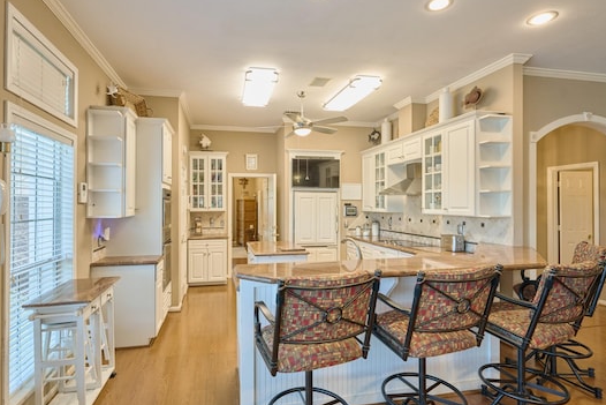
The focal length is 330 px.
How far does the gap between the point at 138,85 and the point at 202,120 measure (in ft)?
6.21

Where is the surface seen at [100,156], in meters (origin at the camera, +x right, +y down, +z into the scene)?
(-2.07, -0.47, 3.20)

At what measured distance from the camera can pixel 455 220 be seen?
14.5 ft

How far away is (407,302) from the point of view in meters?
2.52

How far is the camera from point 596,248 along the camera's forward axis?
8.86 feet

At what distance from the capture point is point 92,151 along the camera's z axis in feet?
10.3

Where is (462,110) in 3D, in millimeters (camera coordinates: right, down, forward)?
(1935, -1129, 4124)

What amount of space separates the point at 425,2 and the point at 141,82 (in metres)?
3.26

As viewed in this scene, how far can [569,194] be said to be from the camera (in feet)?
17.7

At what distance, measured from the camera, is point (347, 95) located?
4.29m

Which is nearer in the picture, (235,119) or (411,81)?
(411,81)

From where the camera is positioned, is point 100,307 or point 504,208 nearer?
point 100,307

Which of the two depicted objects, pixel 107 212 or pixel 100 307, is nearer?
pixel 100 307

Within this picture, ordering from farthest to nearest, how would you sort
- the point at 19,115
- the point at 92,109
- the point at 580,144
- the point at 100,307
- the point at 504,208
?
the point at 580,144 > the point at 504,208 > the point at 92,109 > the point at 100,307 > the point at 19,115

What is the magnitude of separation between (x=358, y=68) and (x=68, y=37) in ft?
9.22

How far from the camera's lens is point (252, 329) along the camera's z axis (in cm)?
216

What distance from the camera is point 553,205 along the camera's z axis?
17.7ft

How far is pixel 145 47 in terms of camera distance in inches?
120

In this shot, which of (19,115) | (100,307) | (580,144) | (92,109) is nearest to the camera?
(19,115)

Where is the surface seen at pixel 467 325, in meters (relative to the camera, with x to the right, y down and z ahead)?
(0.90, 0.68, 1.86)

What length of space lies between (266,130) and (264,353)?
212 inches

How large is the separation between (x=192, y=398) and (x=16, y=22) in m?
2.81

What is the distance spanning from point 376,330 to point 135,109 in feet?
11.8
